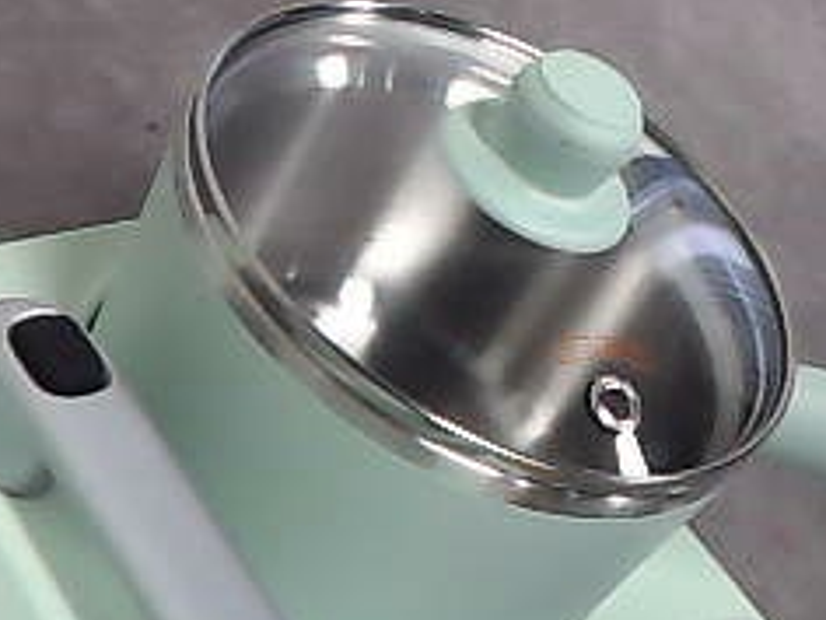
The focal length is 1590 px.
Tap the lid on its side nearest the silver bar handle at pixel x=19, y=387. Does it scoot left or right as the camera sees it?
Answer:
Right.
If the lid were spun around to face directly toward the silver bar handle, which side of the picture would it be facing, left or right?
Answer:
Left.
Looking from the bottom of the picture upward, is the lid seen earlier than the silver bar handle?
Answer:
No.
